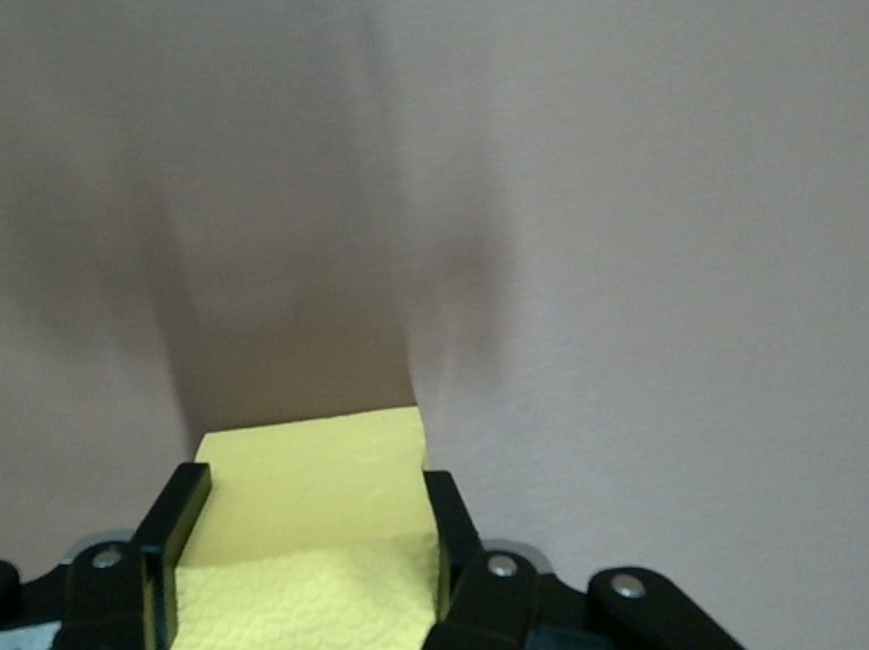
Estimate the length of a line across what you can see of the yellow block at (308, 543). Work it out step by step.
True size ≈ 4.8 cm
Edges: (186, 543), (437, 543)
Apparent size = 437 − 186 = 251 px
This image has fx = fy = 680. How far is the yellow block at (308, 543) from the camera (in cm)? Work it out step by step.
Depth = focal length × true size ÷ apparent size = 680 × 4.8 ÷ 251 = 13.0 cm
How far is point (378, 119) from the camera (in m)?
0.175
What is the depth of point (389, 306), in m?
0.182
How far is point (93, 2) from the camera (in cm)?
17.2
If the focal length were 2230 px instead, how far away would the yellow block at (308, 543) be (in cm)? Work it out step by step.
Depth = focal length × true size ÷ apparent size = 2230 × 4.8 ÷ 251 = 42.6 cm
